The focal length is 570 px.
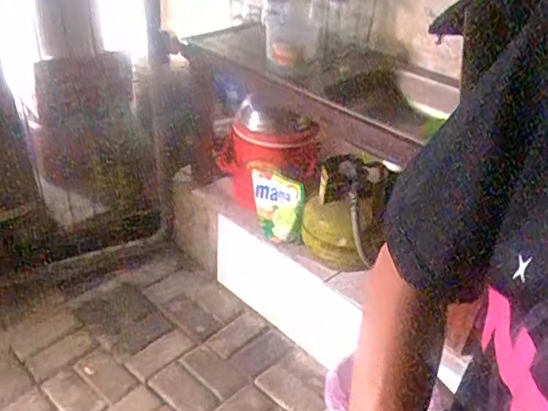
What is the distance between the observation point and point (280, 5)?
159.7 cm

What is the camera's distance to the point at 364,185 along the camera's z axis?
1580 mm

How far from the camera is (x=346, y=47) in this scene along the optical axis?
5.383 ft

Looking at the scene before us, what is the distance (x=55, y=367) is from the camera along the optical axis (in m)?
1.774

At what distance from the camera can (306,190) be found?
172.4 cm

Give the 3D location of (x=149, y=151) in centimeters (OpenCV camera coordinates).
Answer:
(-49.0, -21.2, 225.5)

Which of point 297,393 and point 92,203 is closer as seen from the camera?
point 297,393

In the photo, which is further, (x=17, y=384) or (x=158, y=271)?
(x=158, y=271)

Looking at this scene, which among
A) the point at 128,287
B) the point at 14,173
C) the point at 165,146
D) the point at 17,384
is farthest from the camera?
the point at 165,146

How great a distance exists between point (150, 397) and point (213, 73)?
3.305 feet

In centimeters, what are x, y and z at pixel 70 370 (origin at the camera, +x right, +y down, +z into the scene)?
(-59.3, 48.1, 167.6)

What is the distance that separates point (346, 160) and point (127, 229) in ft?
3.548

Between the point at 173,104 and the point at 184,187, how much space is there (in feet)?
0.908

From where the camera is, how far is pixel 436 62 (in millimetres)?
1617

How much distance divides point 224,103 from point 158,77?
41.4 cm

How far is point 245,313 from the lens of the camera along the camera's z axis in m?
1.905

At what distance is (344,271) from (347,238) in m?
0.093

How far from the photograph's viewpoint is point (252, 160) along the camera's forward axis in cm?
179.4

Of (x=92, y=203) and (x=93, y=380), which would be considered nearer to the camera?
(x=93, y=380)

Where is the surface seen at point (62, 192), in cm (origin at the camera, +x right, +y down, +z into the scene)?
(-76.8, -4.9, 208.0)

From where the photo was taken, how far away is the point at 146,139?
2.173m

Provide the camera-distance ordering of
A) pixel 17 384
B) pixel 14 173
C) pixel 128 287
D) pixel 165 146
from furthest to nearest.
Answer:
1. pixel 165 146
2. pixel 128 287
3. pixel 14 173
4. pixel 17 384

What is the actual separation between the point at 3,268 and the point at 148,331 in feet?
1.737
